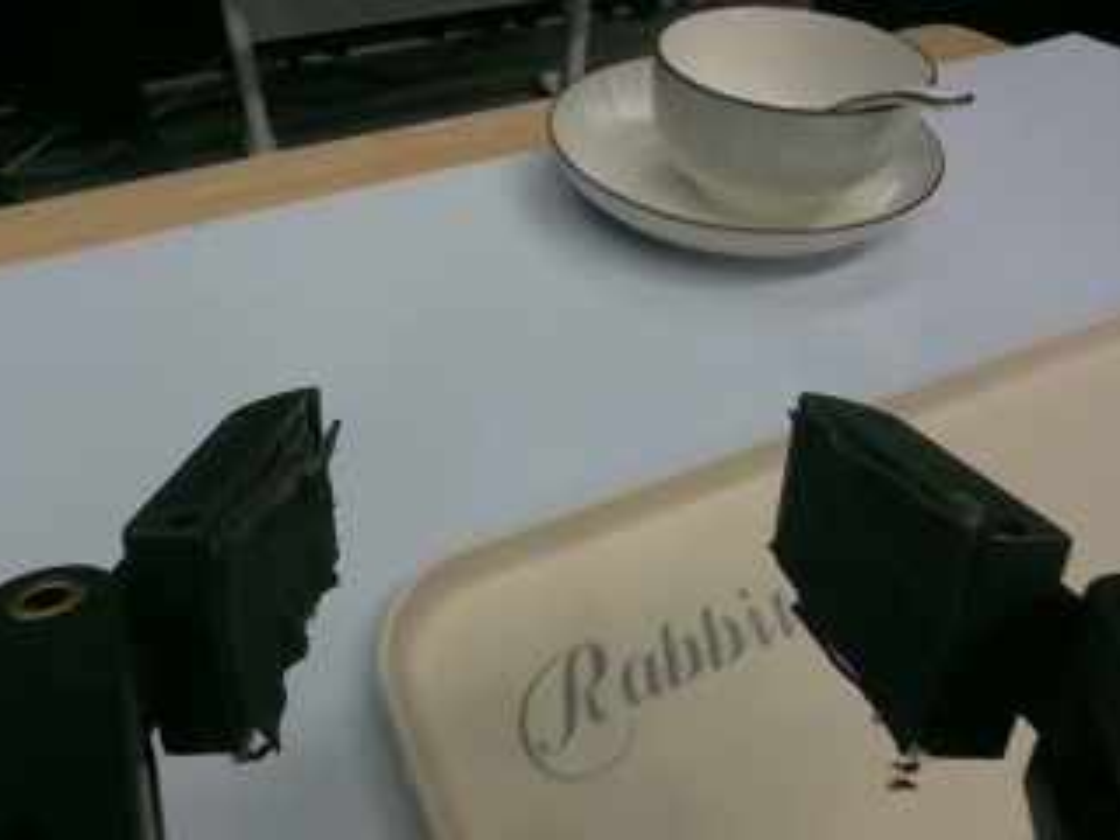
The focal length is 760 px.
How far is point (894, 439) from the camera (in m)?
0.087
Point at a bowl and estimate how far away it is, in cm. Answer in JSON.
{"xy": [761, 64], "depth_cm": 36.4}
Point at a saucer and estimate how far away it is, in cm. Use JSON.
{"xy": [642, 176], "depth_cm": 37.7}
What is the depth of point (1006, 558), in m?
0.068
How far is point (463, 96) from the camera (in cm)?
193.2
